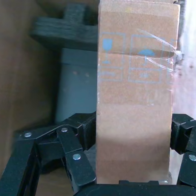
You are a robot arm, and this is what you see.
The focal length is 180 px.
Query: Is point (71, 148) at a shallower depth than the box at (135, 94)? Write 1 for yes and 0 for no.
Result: 1
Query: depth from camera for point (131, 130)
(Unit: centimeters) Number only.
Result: 12
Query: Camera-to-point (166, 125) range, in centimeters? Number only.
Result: 12
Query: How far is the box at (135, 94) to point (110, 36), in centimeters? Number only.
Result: 4
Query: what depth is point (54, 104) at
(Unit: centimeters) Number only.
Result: 54
